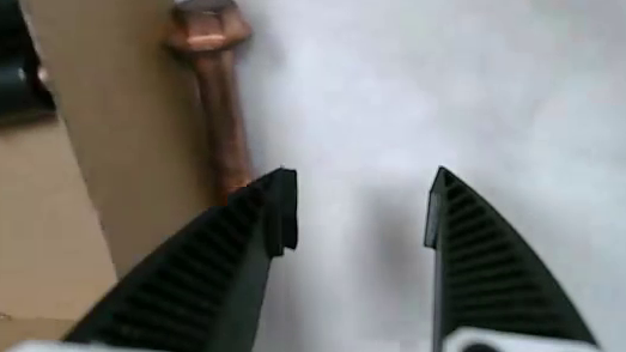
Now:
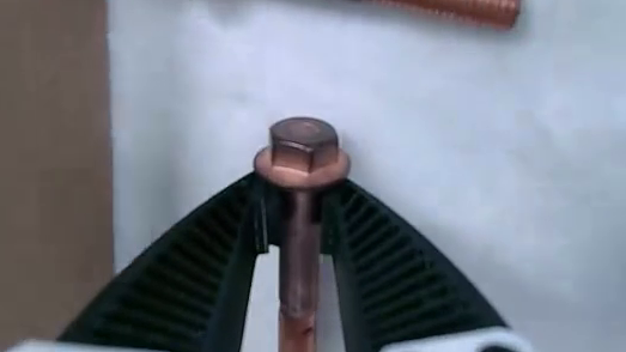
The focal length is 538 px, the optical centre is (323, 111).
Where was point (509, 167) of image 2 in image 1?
[529, 15]
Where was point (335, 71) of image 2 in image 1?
out of view
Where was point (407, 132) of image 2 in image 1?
[426, 3]
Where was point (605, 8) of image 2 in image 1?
out of view
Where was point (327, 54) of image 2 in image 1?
out of view
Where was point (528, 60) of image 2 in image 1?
out of view
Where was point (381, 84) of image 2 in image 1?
out of view
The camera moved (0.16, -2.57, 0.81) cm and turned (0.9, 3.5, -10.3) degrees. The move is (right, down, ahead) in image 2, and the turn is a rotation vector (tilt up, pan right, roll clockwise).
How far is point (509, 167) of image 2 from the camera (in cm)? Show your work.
In image 1: (529, 15)
Lens distortion: small
Corrected for the turn = (529, 15) rotated by (-0.9, -3.5, 10.3) degrees = (505, 60)
Parallax in y = 60 - 167 = -107 px
Pixels from centre = 60 - 111 = -51 px
Depth = (focal length * move down - pixels from centre * move ahead) / parallax = (538 * (-2.57) - (-51) * 0.81) / (-107) = (-1382.66 - (-41.31)) / (-107) = -1341.35 / (-107) = 12.5 cm
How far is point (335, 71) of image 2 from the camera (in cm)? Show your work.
In image 1: out of view, so can't triangulate
Estimated depth ~ 12.9 cm
